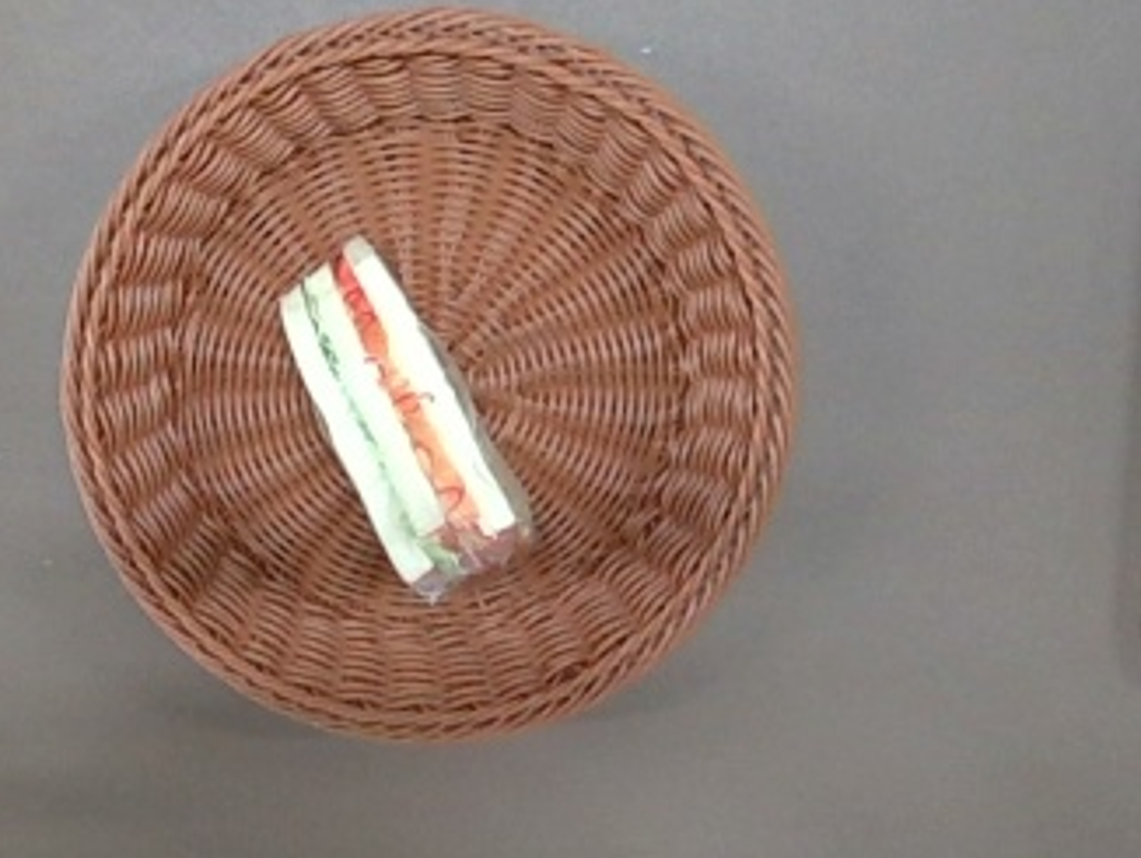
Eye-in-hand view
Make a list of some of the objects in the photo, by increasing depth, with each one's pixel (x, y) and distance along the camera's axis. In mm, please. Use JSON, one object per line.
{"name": "wrapped sandwich", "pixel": [442, 506], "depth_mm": 488}
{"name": "brown wicker basket", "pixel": [607, 285], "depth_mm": 572}

